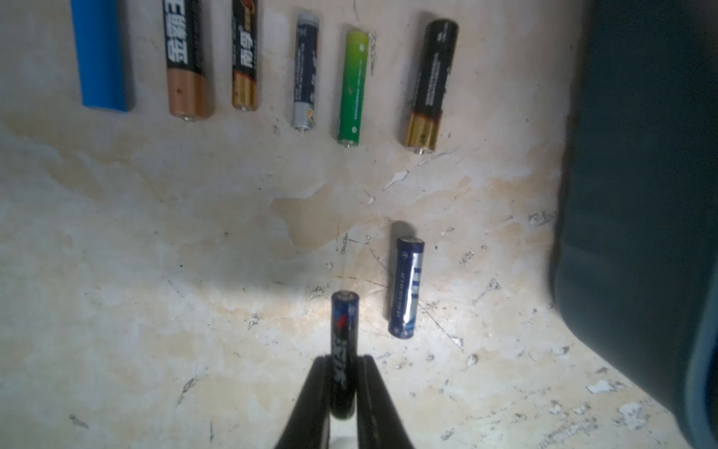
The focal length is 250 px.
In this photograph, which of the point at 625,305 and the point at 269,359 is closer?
the point at 625,305

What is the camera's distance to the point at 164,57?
0.365 ft

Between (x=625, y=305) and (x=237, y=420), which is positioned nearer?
(x=625, y=305)

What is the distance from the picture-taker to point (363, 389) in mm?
75

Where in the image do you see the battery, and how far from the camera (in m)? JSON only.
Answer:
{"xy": [343, 333], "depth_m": 0.078}

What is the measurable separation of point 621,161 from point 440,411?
0.485ft

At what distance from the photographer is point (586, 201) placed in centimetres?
11.2

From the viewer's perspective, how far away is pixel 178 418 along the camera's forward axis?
0.14 m

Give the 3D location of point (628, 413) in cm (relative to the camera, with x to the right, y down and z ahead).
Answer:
(17.5, 11.1, 15.8)

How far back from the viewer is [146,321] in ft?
0.44

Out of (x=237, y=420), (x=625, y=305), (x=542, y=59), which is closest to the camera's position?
(x=625, y=305)

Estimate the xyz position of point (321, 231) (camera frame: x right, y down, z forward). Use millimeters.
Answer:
(-15, 3, 128)

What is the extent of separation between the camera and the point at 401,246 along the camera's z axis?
12.2cm

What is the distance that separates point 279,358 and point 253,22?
152 millimetres

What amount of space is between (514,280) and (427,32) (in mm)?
124

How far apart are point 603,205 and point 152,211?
202 mm

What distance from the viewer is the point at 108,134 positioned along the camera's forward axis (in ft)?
0.38

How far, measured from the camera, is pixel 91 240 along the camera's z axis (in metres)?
0.12
